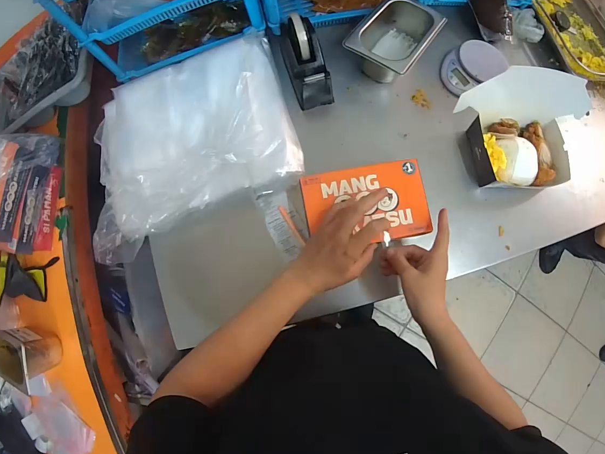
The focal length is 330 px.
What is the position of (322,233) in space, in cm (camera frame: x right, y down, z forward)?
(2.6, 0.8, 42.1)

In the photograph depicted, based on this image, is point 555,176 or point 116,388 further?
point 116,388

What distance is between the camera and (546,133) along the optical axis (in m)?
0.49

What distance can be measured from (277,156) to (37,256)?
1.934 feet

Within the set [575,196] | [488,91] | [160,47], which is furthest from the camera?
[160,47]

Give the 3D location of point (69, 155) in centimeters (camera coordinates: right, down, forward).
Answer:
(-52.1, -16.9, 59.4)

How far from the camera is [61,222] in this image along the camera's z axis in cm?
57.1

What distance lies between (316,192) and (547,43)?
0.70 metres

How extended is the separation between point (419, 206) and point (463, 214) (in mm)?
146

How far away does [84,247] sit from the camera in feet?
1.96

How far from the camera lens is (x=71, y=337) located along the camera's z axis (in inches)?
21.20

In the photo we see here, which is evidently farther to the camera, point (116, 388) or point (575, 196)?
point (116, 388)

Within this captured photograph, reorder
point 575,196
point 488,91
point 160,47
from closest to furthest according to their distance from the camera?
point 488,91, point 575,196, point 160,47

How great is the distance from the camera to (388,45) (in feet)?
1.77

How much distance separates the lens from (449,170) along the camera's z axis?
0.54 metres

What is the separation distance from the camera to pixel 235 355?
35.2 cm

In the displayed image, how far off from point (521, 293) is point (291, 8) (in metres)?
1.46

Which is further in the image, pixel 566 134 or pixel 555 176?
pixel 566 134

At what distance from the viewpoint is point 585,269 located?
4.070ft

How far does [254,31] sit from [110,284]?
3.109 feet

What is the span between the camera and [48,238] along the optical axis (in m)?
0.54

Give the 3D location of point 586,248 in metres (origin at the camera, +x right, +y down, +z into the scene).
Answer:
(1.088, 0.059, 0.923)

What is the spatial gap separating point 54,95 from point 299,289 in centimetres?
65.1
